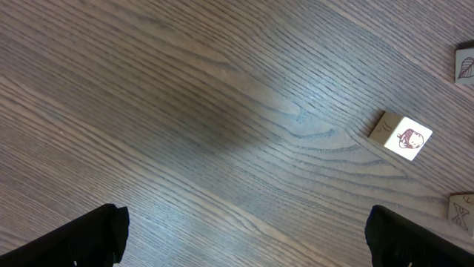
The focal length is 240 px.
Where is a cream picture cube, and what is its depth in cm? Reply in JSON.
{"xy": [398, 133], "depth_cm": 20.6}
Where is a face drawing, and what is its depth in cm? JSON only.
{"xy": [412, 141], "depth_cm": 20.6}
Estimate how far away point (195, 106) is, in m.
0.233
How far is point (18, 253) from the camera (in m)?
0.059
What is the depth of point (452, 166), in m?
0.244
